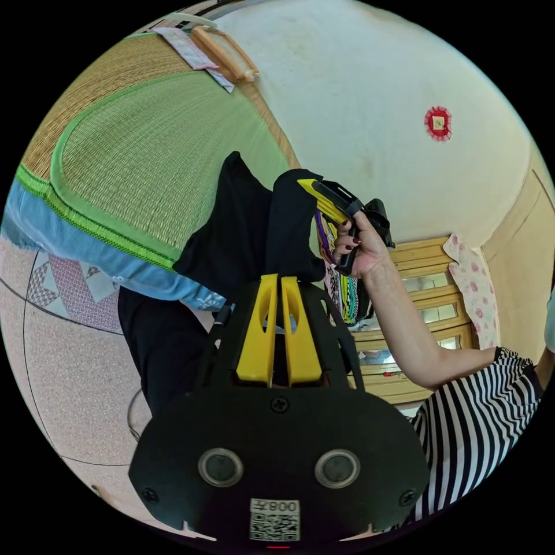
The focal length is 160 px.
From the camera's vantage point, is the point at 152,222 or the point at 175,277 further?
the point at 175,277

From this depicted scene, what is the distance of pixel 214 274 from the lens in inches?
9.20

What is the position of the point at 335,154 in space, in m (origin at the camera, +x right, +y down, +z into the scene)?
(0.452, -1.036, 1.029)

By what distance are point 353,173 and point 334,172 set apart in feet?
0.59

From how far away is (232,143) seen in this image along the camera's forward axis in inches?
14.45

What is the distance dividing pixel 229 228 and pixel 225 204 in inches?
2.11

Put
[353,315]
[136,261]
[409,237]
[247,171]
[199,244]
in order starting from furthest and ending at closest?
[409,237] → [353,315] → [247,171] → [199,244] → [136,261]

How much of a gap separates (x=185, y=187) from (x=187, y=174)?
33 mm

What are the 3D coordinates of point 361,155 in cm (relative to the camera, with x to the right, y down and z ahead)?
(67.4, -104.6, 99.5)

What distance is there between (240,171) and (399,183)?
5.414 feet

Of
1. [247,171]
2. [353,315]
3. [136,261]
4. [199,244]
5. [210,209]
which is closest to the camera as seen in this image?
[136,261]

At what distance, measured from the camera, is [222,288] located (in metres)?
0.24

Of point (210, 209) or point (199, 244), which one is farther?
point (210, 209)

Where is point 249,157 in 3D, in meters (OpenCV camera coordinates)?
(-0.101, -0.427, 0.453)

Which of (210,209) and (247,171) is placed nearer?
(210,209)

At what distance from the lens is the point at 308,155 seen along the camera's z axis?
1.07 metres

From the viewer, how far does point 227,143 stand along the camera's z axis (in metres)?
0.35

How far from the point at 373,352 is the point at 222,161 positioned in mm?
2362

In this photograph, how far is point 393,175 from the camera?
108.5cm

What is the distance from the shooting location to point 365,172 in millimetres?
1135

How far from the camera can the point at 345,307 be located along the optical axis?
1183mm

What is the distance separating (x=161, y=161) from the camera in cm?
17.6

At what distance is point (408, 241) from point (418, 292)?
2.575 feet
